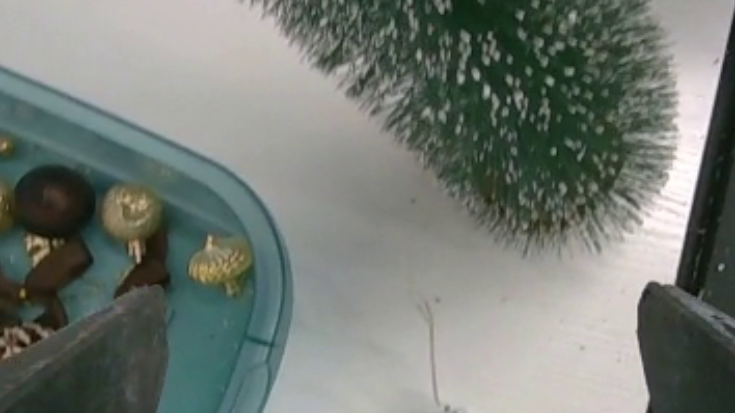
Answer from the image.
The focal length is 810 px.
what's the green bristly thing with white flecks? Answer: a miniature artificial Christmas tree
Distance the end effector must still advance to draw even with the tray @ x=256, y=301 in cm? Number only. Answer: 14.4
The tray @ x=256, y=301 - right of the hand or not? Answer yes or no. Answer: No.
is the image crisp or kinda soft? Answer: It's fairly soft and a bit blurry, with limited fine detail.
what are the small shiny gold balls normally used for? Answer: holiday decoration
